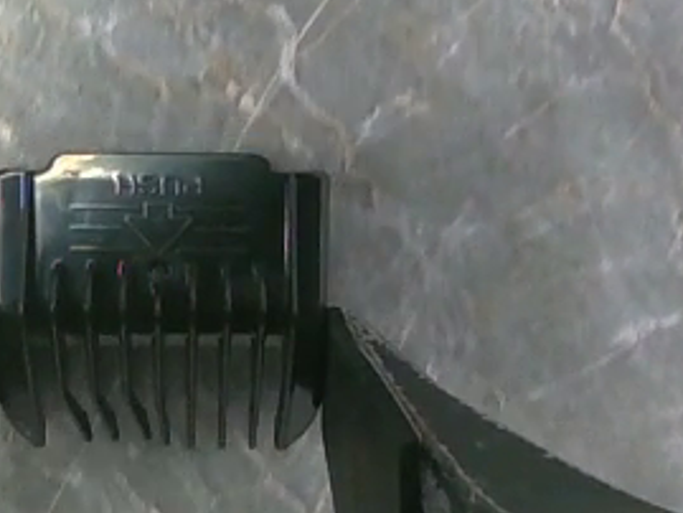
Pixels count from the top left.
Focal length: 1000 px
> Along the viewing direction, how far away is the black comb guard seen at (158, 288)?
Roughly 5.6 in.
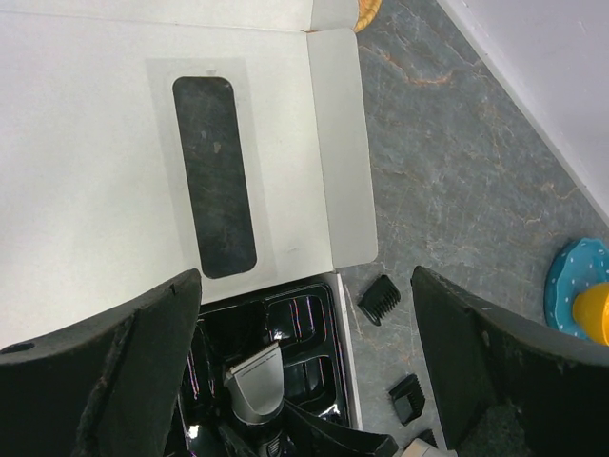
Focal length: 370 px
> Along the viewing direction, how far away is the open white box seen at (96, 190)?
Roughly 9.8 in.
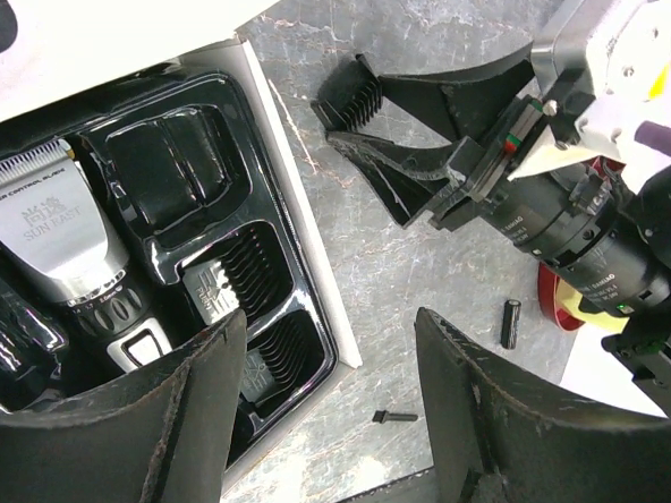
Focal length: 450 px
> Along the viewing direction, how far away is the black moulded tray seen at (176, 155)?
Roughly 7.8 in.
